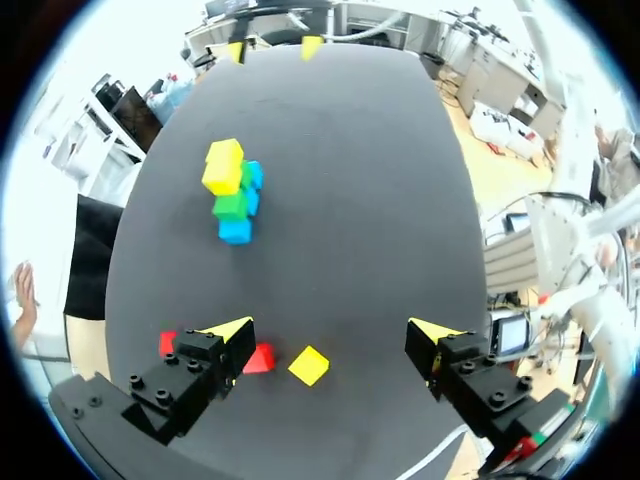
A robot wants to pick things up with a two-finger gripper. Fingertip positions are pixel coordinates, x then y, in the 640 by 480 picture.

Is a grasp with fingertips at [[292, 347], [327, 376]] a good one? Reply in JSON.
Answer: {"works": true}

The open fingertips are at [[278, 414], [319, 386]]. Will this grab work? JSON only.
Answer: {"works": false, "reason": "slips"}

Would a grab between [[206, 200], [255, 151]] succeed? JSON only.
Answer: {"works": true}

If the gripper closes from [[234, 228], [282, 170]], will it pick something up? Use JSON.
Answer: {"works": false, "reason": "misses"}

